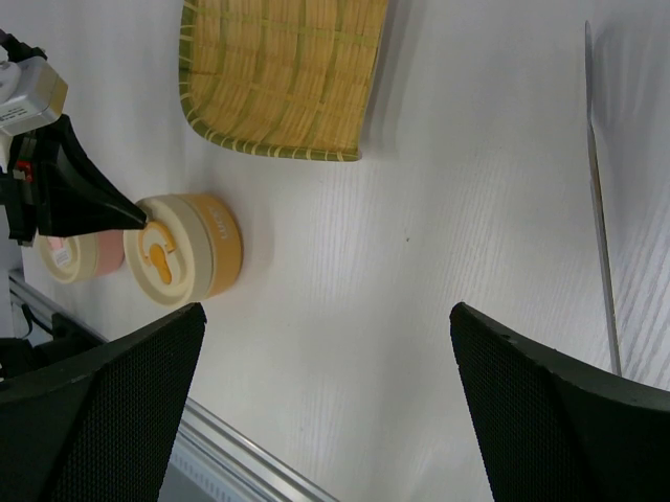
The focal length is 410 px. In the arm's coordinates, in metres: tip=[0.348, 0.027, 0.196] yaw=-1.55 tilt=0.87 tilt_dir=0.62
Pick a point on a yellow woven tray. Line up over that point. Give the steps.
Yellow woven tray: at (275, 72)
Spot straight below the gripper: (465, 244)
Offset right in the image ~ -0.171 m
Offset up in the image ~ 0.138 m
Image right, in the arm's axes = (cos(yaw), sin(yaw)) = (cos(-1.55), sin(-1.55)) = (0.021, -1.000)
Image up, in the arm's axes = (-sin(yaw), cos(yaw)) = (1.000, 0.021)
Move = offset right * image right + offset up * image up = -0.171 * (0.021, -1.000) + 0.138 * (1.000, 0.021) = (0.134, 0.174) m
New position = tip + move = (0.348, 0.027) + (0.134, 0.174) = (0.482, 0.201) m
Length of the move = sqrt(0.134**2 + 0.174**2) = 0.220 m
Already lined up (within 0.02 m)? 0.220 >= 0.02, so no
